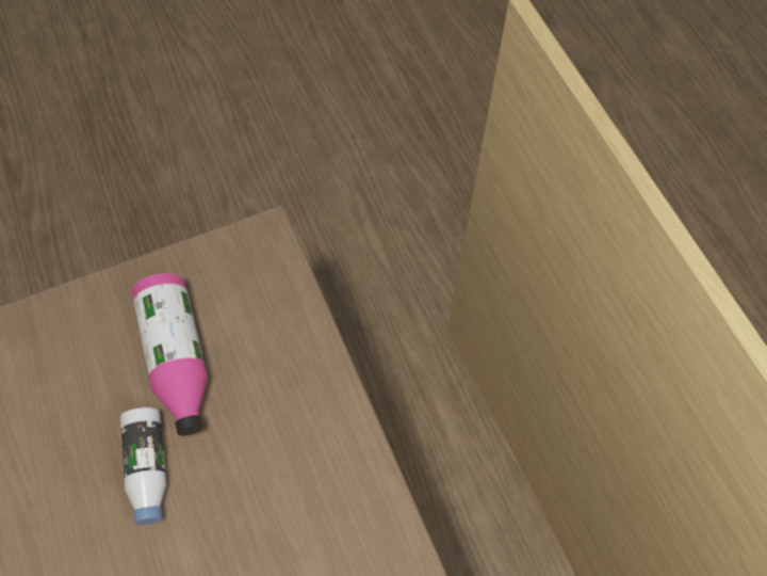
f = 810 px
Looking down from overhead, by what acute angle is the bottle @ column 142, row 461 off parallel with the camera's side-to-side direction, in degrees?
about 78 degrees

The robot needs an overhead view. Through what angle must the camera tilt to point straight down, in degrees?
about 26 degrees

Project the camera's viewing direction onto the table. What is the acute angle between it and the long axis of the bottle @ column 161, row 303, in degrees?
about 18 degrees

